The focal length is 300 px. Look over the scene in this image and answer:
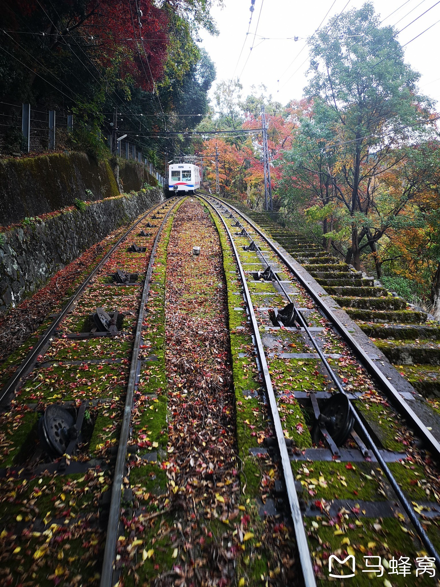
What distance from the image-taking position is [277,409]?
372cm

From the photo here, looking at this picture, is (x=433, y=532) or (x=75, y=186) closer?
(x=433, y=532)

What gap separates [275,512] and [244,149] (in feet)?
117

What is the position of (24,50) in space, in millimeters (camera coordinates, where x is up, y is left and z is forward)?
(8468, 6809, 10477)

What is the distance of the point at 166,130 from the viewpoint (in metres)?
25.4

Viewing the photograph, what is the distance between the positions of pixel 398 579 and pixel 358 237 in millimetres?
15958

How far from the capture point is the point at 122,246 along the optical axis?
10.8 m

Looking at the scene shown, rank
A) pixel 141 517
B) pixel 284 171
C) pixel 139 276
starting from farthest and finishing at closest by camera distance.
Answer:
pixel 284 171 → pixel 139 276 → pixel 141 517

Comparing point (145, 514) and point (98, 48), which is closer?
point (145, 514)

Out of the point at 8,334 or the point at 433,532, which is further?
the point at 8,334

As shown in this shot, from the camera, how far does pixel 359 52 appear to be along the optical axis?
12.1m

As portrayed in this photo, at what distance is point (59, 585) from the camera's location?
7.11 feet

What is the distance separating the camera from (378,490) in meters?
2.82

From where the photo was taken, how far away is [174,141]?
106 feet

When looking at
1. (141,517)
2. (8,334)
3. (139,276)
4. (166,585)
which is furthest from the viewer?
(139,276)

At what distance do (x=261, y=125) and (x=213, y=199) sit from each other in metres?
10.5

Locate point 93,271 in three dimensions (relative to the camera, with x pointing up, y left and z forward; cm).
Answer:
(61, 343, 812)

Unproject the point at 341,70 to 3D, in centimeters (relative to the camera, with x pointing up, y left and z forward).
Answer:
(939, -510, 1266)

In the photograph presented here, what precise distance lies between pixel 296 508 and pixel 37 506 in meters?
2.28

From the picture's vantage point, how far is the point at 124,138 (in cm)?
2055

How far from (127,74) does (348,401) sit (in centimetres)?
1703

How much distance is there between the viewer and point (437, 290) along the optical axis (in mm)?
13312

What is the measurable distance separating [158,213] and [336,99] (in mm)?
10475
